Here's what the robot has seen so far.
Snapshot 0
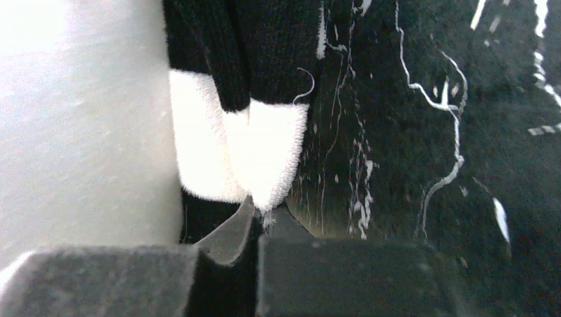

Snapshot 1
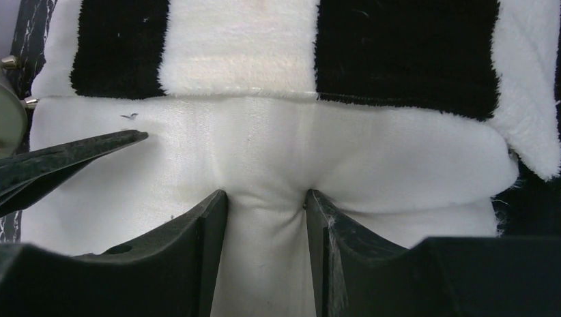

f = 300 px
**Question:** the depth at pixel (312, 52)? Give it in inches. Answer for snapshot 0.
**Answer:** 4.3

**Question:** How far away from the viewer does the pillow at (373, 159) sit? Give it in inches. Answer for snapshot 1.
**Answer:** 4.5

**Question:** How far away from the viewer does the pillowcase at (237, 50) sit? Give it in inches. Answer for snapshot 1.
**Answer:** 4.5

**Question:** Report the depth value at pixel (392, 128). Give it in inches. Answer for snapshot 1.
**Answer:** 4.3

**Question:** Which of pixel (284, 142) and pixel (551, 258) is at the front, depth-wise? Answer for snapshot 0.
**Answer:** pixel (551, 258)

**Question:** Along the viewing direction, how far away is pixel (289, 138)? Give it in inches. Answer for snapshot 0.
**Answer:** 4.6

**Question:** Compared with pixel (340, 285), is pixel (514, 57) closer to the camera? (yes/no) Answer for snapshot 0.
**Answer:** no

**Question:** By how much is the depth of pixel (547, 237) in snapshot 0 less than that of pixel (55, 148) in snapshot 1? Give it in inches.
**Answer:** 1.5

